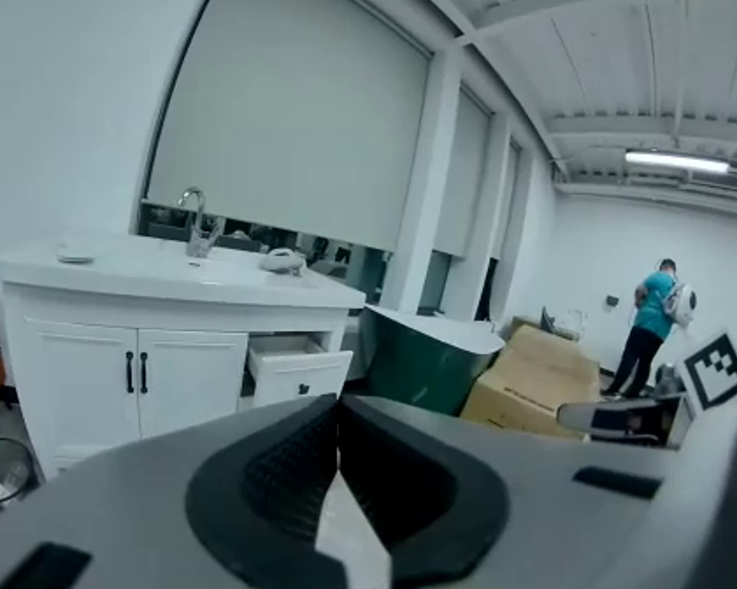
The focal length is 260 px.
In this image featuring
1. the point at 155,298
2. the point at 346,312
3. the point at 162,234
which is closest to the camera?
the point at 155,298

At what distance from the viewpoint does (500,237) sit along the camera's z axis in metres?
3.044

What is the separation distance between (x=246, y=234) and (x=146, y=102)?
0.890m

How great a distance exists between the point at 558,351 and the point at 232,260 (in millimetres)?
1824

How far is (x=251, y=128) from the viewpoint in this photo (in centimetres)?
110.0

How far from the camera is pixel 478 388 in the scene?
1.261 metres

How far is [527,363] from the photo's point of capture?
1449 mm

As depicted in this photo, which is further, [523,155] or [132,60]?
[523,155]

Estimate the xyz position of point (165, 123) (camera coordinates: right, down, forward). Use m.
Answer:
(-0.905, -0.768, 0.844)

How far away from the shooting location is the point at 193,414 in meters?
0.676

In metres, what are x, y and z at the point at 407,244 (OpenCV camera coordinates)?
(0.285, -0.354, 1.871)

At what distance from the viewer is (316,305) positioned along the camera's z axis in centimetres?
80.4

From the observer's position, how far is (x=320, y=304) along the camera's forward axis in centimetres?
81.1

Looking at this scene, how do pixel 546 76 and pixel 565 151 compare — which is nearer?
pixel 546 76

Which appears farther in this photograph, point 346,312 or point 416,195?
point 416,195

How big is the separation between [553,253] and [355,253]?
3.486m

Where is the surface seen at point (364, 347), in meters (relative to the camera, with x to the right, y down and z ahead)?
(-0.021, 0.293, 1.443)

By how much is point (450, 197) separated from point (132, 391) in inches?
96.76

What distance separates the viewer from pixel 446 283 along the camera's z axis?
2731mm

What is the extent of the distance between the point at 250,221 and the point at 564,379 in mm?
1919

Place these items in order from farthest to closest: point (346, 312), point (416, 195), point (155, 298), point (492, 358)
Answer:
point (416, 195), point (492, 358), point (346, 312), point (155, 298)

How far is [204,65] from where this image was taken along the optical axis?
2.777 feet

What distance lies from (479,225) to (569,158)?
7.633 ft
